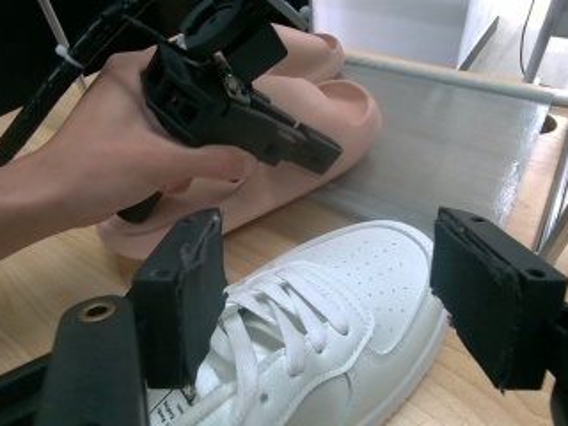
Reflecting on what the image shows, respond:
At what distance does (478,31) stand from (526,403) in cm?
202.5

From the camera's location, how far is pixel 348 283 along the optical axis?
0.187 meters

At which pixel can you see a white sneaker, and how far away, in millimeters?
[355, 284], 186 millimeters

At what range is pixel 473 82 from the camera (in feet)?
1.415

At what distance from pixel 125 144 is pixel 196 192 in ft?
0.288

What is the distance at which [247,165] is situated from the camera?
0.217m

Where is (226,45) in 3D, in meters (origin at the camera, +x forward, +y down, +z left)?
(0.185, -0.080, 0.027)

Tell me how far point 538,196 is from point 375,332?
22.7 centimetres

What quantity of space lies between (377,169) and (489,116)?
0.485ft

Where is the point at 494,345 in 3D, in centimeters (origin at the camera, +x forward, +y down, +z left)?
(7.3, 2.6, -4.1)

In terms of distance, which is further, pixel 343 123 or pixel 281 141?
pixel 343 123

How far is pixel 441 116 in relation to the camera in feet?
1.306

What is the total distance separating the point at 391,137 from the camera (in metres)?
0.379

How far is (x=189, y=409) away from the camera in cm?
12.3

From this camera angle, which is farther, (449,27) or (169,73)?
(449,27)

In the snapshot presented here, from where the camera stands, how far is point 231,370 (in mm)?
138

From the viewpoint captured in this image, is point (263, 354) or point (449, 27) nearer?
point (263, 354)

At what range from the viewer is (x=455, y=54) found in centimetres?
163.8

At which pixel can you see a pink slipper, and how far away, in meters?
[338,110], 0.314 meters
